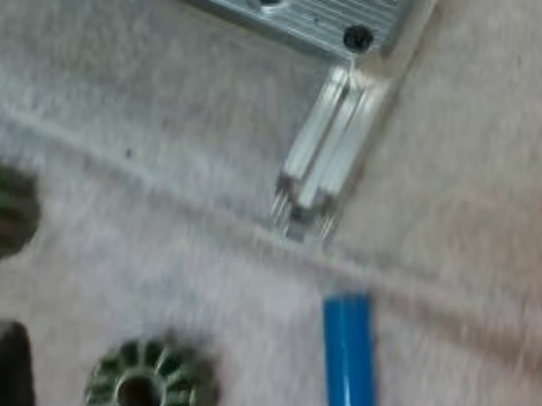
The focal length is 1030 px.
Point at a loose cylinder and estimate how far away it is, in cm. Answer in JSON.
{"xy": [349, 381], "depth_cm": 37.9}
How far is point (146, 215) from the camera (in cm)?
41.7
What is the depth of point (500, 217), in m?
0.396
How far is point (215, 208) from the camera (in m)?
0.413
